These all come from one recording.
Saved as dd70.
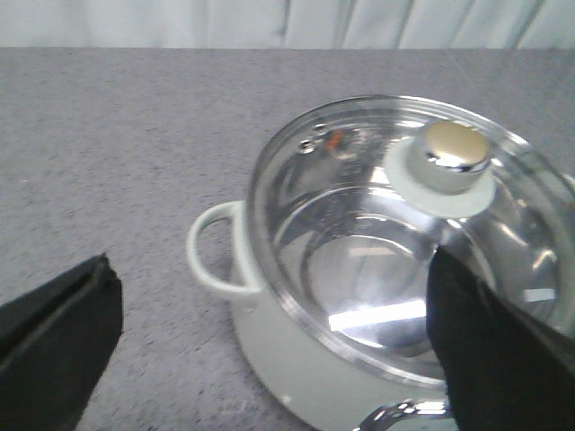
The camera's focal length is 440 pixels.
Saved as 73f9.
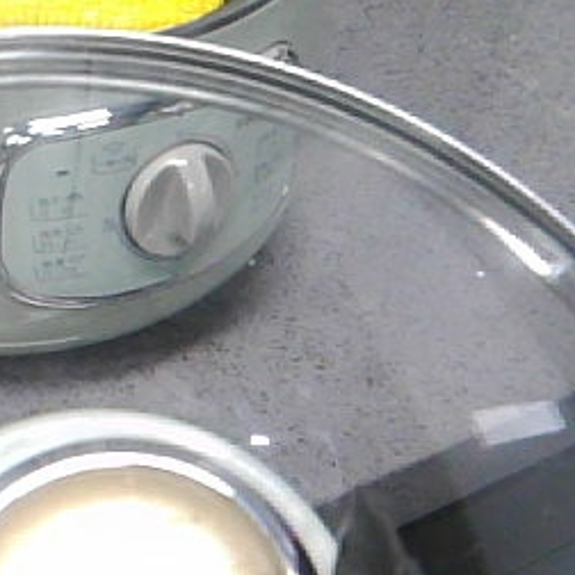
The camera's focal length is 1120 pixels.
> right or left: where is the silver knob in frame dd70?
right
